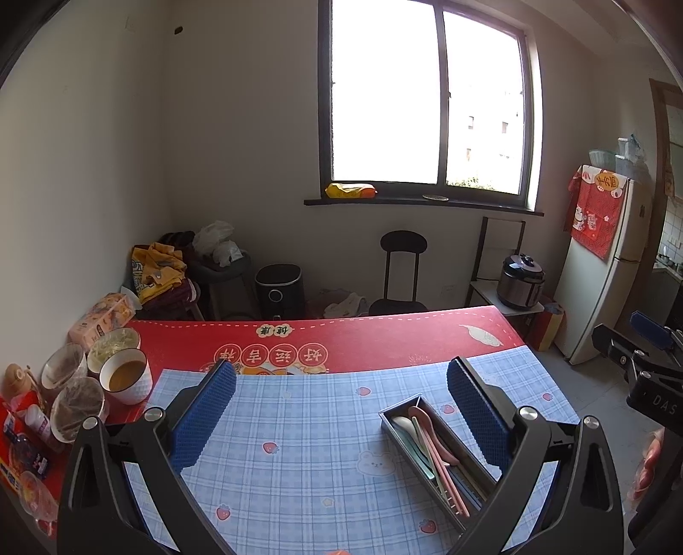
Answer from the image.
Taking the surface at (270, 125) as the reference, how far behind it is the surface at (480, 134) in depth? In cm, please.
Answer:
Roughly 18.9 centimetres
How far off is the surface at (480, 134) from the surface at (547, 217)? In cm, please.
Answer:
Roughly 74.9 centimetres
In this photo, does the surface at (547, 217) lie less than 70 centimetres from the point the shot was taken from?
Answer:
No
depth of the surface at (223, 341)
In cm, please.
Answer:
Roughly 65.3 centimetres
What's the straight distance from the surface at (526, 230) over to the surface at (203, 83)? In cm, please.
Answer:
Roughly 212.4 centimetres
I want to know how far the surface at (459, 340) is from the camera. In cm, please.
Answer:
Roughly 64.2 centimetres
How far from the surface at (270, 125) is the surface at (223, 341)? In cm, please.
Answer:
Roughly 102.5 centimetres
